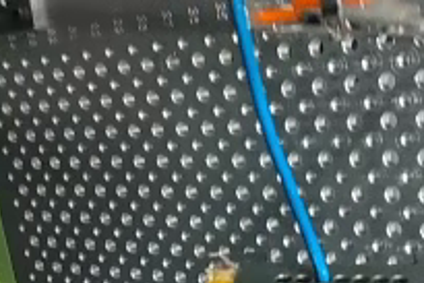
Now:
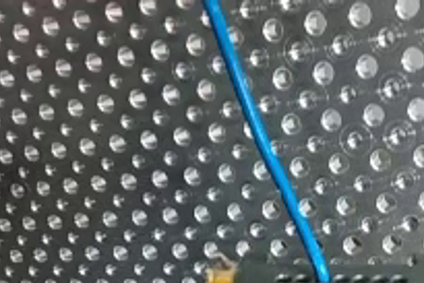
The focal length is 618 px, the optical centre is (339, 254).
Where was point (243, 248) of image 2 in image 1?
out of view
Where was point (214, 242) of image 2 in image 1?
out of view
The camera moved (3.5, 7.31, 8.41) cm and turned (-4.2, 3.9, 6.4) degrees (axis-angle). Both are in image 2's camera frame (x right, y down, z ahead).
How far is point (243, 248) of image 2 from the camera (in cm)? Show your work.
In image 1: out of view, so can't triangulate
Depth: about 32.3 cm
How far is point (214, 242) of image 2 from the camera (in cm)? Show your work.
In image 1: out of view, so can't triangulate
Depth: about 32.6 cm
